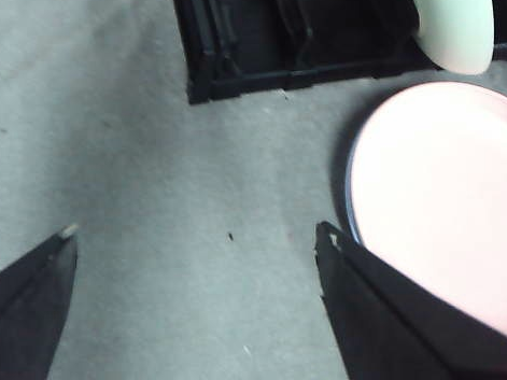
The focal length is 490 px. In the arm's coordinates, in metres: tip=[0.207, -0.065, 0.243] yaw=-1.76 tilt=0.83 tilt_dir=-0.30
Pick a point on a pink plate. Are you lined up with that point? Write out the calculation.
Pink plate: pixel (448, 197)
Going straight down, the gripper lands at: (160, 318)
Offset right in the image ≈ 0.221 m
Offset up in the image ≈ 0.088 m
Image right, in the arm's axes = (cos(yaw), sin(yaw)) = (cos(-1.76), sin(-1.76)) = (-0.188, -0.982)
Image up, in the arm's axes = (-sin(yaw), cos(yaw)) = (0.982, -0.188)
Move = offset right × image right + offset up × image up = 0.221 × (-0.188, -0.982) + 0.088 × (0.982, -0.188) = (0.045, -0.234) m
Goal = tip + move = (0.207, -0.065) + (0.045, -0.234) = (0.252, -0.299) m
Length of the move = √(0.045² + (-0.234)²) = 0.238 m
Lined up (within 0.02 m)? 0.238 ≥ 0.02, so no
